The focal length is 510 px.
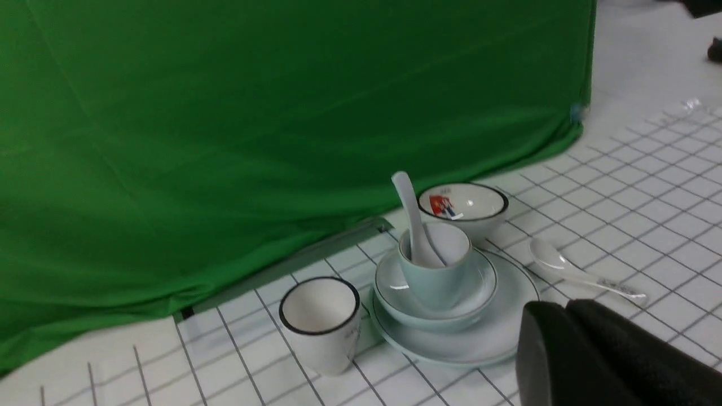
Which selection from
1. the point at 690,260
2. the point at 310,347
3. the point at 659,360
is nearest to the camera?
the point at 659,360

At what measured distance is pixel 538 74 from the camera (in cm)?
76.3

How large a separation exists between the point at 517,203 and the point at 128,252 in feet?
1.657

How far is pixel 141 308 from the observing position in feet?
1.958

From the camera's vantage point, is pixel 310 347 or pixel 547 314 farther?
pixel 310 347

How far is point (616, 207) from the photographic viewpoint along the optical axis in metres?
0.690

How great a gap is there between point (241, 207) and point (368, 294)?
184 mm

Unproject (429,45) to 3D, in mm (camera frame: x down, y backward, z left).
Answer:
(-206, -643, -84)

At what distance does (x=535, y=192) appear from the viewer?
738 millimetres

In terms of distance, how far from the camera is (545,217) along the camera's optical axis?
0.685 m

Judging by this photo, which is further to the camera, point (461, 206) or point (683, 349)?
point (461, 206)

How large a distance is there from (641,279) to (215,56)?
0.522m

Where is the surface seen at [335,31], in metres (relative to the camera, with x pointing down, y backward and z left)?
(-0.201, -0.575, 0.030)

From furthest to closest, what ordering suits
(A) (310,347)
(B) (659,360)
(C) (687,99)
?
(C) (687,99) > (A) (310,347) > (B) (659,360)

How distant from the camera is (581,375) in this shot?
8.6 centimetres

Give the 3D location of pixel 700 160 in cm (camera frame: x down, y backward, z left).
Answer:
(-7.3, -76.8, -50.8)

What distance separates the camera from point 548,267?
582mm

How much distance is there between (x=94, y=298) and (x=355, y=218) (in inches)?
12.91

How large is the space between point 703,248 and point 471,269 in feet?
0.989

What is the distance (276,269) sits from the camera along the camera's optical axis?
64.2cm

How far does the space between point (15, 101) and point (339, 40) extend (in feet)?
1.069

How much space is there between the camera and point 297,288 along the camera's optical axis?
0.496 m

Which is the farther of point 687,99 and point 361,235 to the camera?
point 687,99
